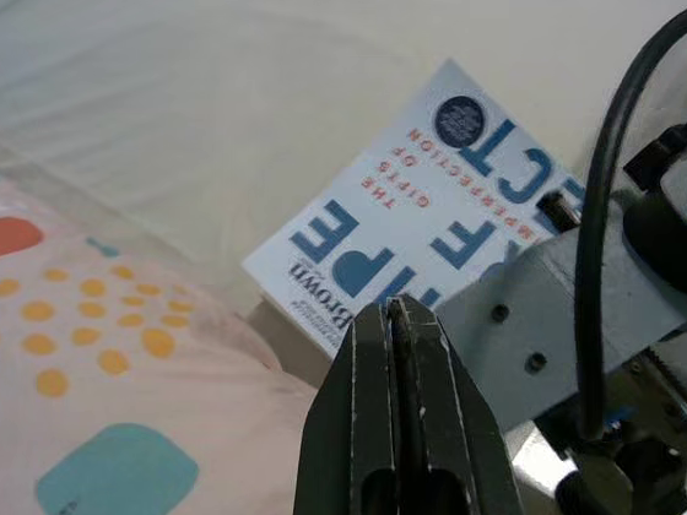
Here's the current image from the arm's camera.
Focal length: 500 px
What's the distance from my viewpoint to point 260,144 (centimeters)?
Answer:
47.9
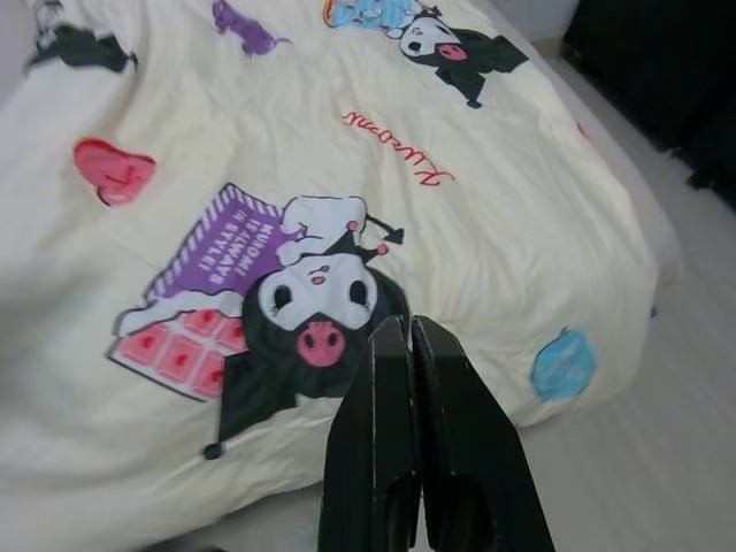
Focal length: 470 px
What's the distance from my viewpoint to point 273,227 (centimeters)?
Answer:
43.1
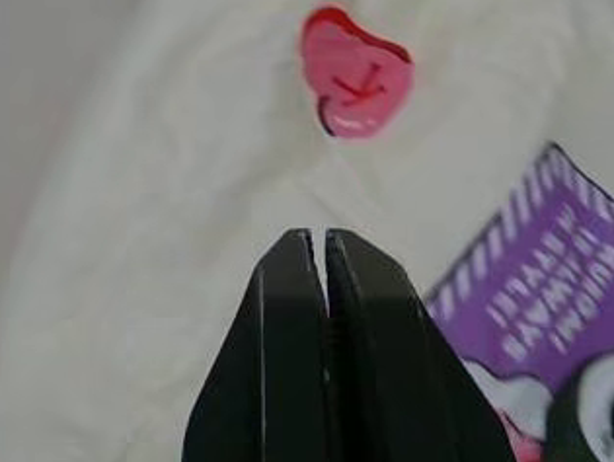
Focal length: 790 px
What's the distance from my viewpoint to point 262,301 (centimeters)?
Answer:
8.6
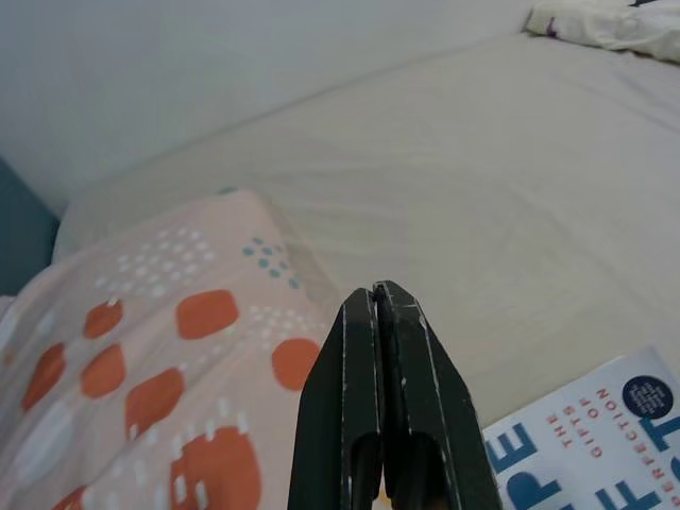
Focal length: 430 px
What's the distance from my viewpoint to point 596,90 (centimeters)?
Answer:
77.1
